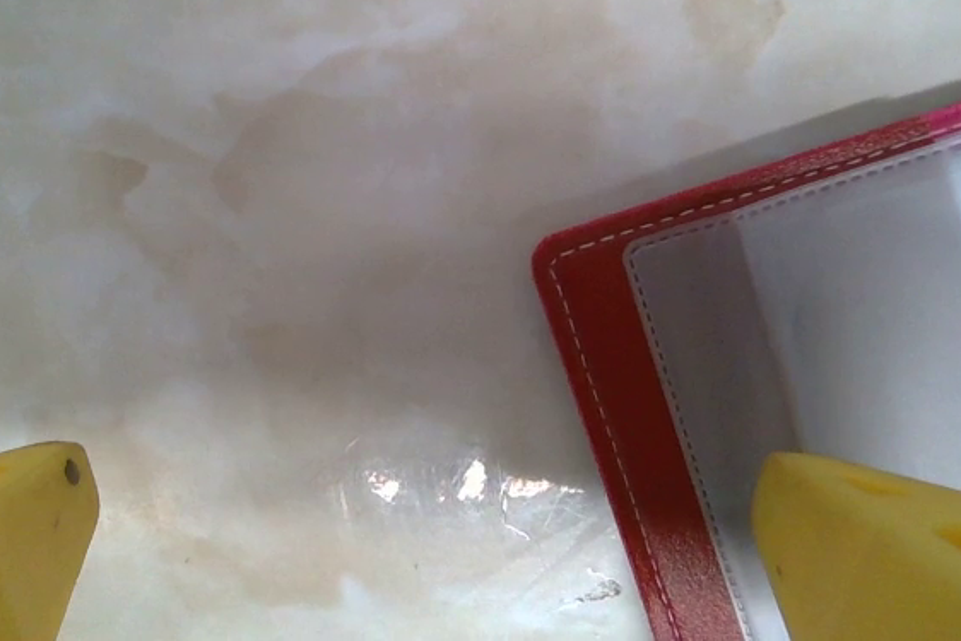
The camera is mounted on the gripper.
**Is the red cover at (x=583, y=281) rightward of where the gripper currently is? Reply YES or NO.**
YES

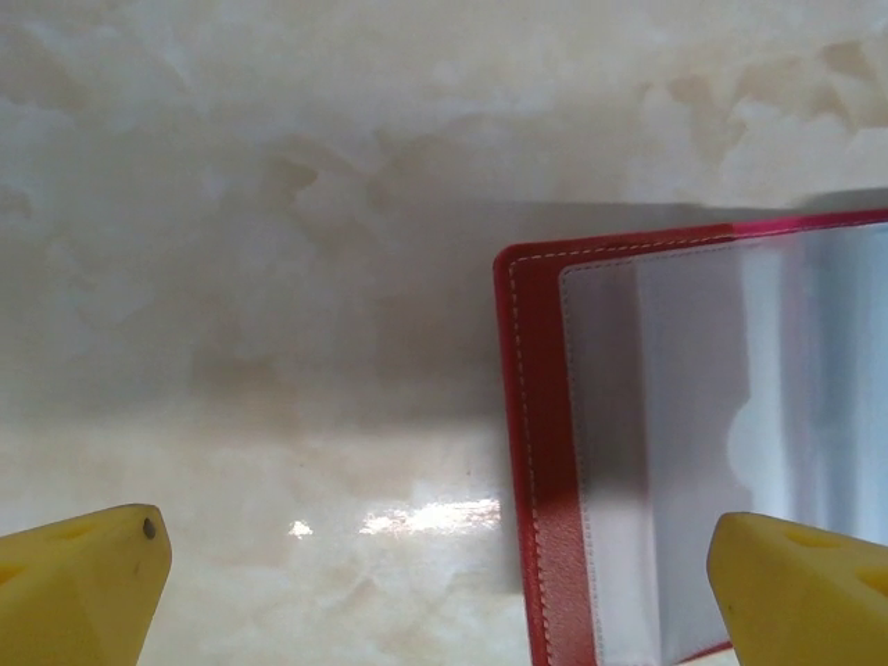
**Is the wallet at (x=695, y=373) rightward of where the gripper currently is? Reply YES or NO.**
YES

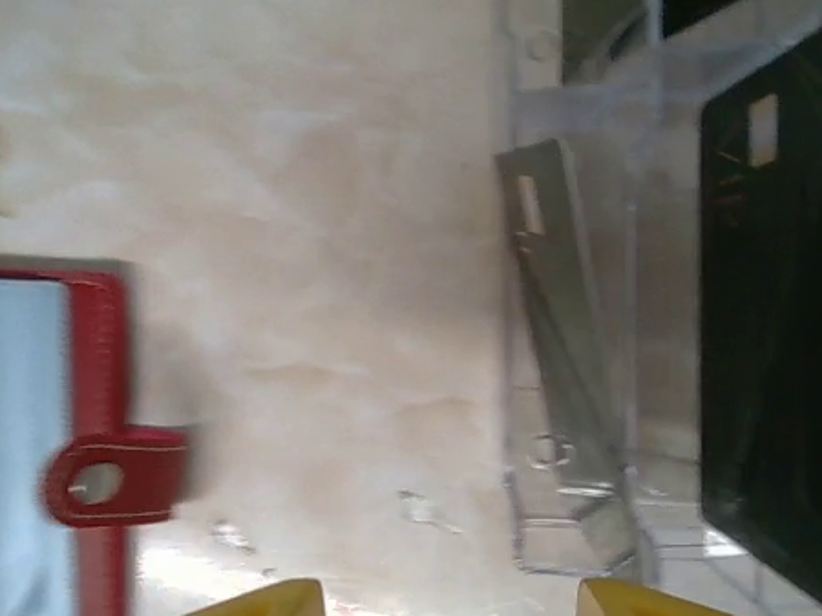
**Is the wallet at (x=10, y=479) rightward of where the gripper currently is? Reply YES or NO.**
NO

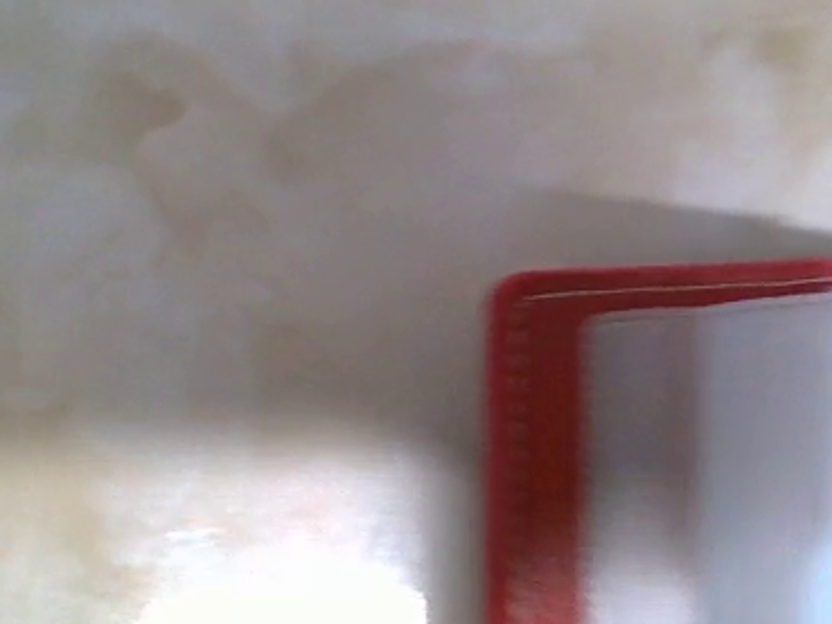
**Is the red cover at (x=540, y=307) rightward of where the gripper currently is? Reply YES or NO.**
YES

